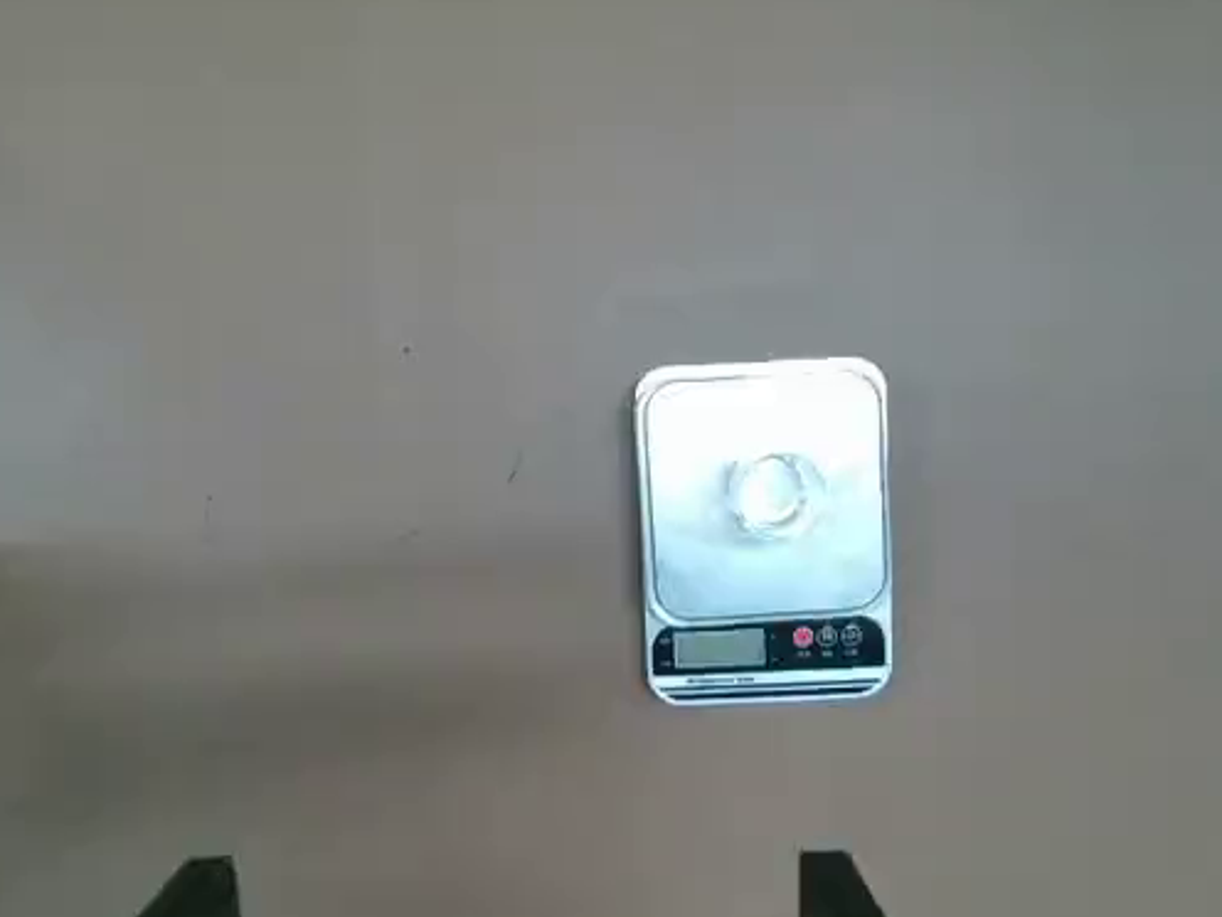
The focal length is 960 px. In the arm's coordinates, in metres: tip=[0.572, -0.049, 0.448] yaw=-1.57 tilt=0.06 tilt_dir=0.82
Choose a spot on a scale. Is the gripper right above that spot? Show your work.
Scale: pixel (760, 457)
Where the gripper would land: (598, 558)
Error right in the image: about 0.094 m
Error up in the image: about 0.061 m
Image right, in the arm's axes = (cos(yaw), sin(yaw)) = (cos(-1.57), sin(-1.57)) = (0.001, -1.000)
Image up, in the arm's axes = (-sin(yaw), cos(yaw)) = (1.000, 0.001)
Move = error right * image right + error up * image up = 0.094 * (0.001, -1.000) + 0.061 * (1.000, 0.001) = (0.061, -0.094) m
New position = tip + move = (0.572, -0.049) + (0.061, -0.094) = (0.633, -0.143) m
Distance to move = sqrt(0.061^2 + (-0.094)^2) = 0.112 m
Lined up (within 0.02 m)? 0.112 >= 0.02, so no
